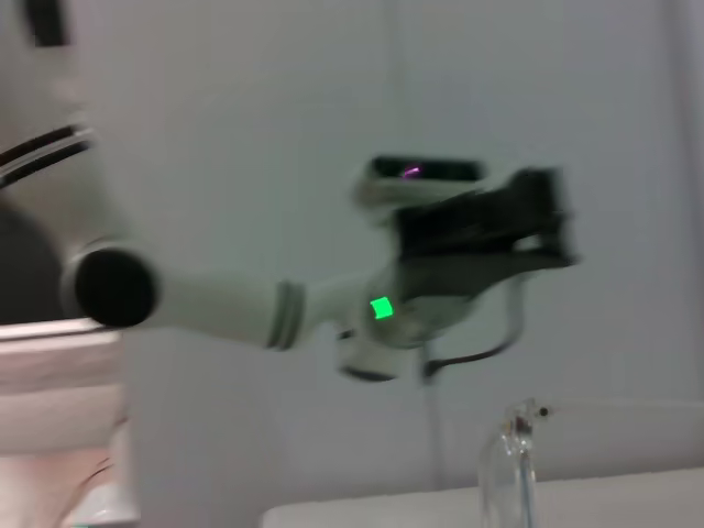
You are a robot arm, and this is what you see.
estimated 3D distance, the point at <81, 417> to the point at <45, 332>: 0.557 m
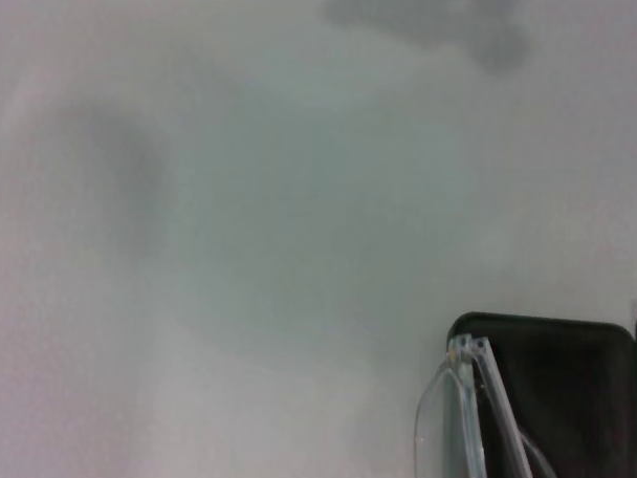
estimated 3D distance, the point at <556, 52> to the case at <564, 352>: 0.136 m
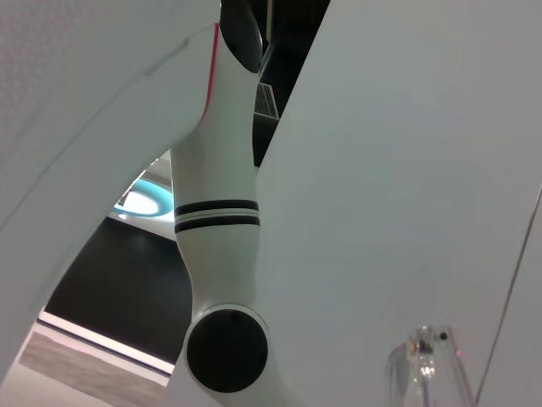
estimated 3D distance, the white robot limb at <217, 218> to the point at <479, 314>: 0.454 m
